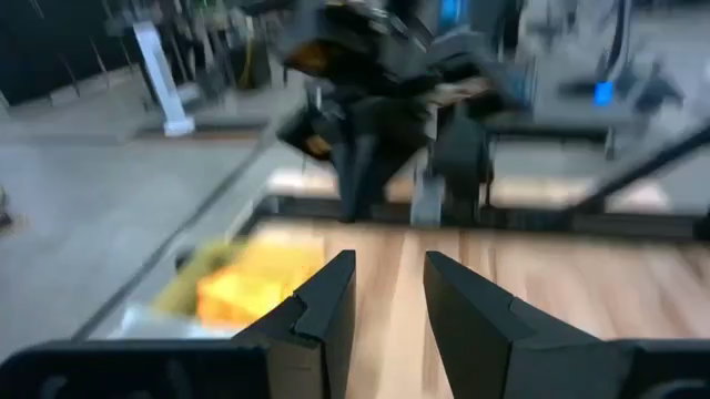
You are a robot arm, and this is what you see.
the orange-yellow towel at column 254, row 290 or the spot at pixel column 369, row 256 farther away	The spot at pixel column 369, row 256
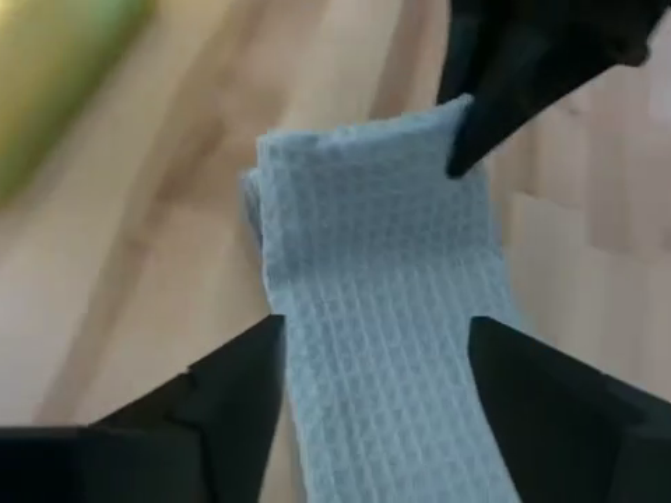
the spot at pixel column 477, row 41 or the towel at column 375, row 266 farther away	The towel at column 375, row 266
